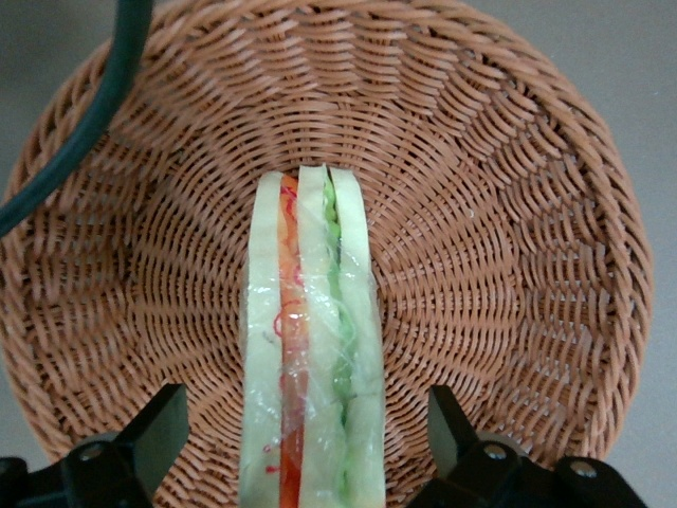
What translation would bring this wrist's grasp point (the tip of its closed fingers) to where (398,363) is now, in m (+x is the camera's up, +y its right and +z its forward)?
(-0.005, 0.043, 0.062)

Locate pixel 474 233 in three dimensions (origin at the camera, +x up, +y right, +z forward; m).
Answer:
(0.014, 0.069, 0.213)

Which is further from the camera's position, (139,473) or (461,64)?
(461,64)

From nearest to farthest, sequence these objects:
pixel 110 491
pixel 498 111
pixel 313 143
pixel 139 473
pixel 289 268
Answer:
pixel 110 491
pixel 139 473
pixel 289 268
pixel 498 111
pixel 313 143

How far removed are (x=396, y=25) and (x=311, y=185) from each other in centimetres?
7.4

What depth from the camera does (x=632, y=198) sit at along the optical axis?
0.556ft

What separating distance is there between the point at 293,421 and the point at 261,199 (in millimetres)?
95

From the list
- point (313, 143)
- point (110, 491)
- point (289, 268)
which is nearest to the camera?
point (110, 491)

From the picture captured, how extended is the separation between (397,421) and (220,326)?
11.4 cm

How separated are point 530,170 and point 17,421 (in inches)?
13.02

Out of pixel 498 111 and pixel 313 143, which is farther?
pixel 313 143

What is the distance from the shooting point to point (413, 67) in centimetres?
18.2

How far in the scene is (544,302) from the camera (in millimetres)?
210

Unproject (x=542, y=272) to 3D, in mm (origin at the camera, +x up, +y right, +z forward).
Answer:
(-7, 102, 207)

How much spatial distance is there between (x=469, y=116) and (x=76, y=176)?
0.185 m

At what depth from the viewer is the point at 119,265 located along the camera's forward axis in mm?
223

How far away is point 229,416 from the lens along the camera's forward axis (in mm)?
237

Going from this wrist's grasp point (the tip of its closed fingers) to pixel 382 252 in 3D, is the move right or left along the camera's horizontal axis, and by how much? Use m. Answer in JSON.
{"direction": "right", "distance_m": 0.034}

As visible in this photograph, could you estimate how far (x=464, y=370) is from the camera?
225 millimetres

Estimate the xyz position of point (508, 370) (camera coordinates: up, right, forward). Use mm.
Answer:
(-62, 92, 226)

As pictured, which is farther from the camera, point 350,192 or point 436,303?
point 436,303

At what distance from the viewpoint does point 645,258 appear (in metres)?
0.172

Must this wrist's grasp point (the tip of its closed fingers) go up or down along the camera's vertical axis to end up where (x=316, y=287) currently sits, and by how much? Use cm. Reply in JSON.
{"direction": "up", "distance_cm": 4.2}

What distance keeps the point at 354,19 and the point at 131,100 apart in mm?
103

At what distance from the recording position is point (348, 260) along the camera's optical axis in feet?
0.549

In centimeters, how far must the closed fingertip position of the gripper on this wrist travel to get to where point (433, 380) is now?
8.9

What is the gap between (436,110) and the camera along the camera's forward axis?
20.1 centimetres
